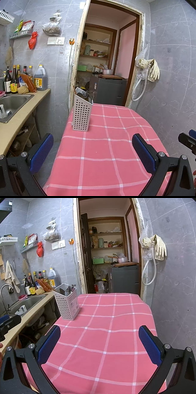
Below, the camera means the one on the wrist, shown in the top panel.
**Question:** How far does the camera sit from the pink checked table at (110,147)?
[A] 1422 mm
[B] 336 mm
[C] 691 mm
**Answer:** B

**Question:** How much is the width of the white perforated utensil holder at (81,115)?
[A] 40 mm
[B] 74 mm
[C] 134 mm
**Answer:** B

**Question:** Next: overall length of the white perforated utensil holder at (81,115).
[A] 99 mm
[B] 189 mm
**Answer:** B

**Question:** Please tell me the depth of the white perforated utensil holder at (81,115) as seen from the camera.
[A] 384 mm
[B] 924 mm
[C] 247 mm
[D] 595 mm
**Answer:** A

